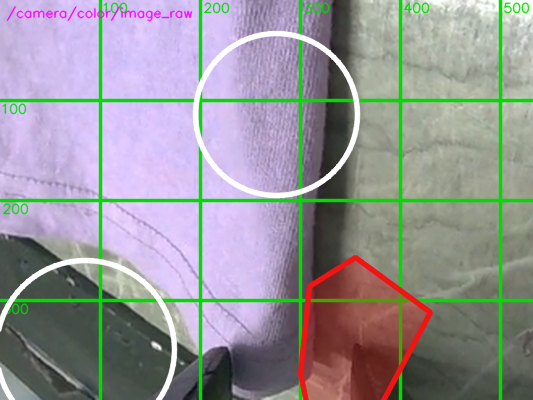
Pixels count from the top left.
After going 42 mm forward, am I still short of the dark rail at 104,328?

Yes.

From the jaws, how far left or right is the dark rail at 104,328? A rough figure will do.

76 mm to the left.

